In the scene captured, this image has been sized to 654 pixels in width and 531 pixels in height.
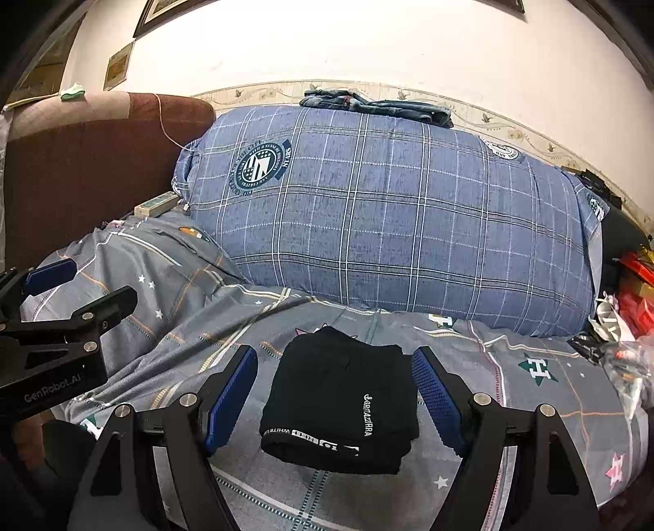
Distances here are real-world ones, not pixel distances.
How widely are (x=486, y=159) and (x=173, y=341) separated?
2.536ft

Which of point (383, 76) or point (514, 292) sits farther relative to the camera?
point (383, 76)

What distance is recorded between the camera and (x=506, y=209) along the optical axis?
48.0cm

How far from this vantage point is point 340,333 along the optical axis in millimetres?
407

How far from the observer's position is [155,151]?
0.535 metres

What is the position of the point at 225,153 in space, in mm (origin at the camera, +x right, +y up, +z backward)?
(-279, 333, -553)

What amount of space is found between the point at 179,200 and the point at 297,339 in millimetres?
589

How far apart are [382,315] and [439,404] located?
1.410 ft

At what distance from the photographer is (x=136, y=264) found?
1.245ft

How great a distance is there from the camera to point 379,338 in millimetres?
443

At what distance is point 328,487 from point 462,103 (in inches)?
39.88

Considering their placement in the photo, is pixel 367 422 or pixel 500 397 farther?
pixel 500 397

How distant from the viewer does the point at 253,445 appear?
24.0 centimetres

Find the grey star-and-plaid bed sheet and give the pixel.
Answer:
(548, 449)

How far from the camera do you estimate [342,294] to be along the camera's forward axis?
57.4cm

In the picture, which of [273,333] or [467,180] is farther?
[467,180]

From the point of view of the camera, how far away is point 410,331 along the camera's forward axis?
0.457 m

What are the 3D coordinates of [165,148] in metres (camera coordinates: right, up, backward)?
(-0.516, 0.412, -0.568)

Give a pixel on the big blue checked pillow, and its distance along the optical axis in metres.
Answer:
(388,213), 0.522 metres
